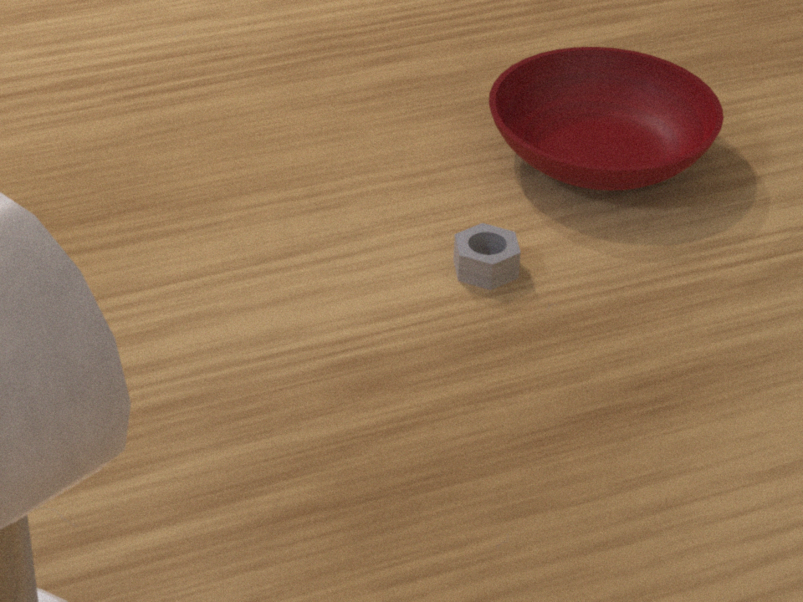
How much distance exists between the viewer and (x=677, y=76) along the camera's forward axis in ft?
2.873

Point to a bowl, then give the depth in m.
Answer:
(605, 116), 0.884 m

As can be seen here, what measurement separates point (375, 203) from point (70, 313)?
1.205ft

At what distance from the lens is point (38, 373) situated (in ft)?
1.524

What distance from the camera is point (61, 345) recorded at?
46.9 cm

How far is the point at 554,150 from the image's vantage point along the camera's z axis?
86.0cm

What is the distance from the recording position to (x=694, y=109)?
0.865 metres

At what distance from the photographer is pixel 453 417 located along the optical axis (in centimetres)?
71.7

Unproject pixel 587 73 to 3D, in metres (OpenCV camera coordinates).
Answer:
(0.088, -0.107, 0.889)

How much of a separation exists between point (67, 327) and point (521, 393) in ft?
0.955

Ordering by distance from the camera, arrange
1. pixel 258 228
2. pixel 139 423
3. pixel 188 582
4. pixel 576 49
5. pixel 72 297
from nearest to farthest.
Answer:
pixel 72 297 < pixel 188 582 < pixel 139 423 < pixel 258 228 < pixel 576 49

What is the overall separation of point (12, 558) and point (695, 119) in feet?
1.503

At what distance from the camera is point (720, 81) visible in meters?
0.922

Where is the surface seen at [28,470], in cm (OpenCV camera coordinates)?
(-9.3, 4.2, 47.1)

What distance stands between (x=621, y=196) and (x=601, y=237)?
1.33 inches

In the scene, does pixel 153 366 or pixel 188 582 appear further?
pixel 153 366

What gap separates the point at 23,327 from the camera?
464mm
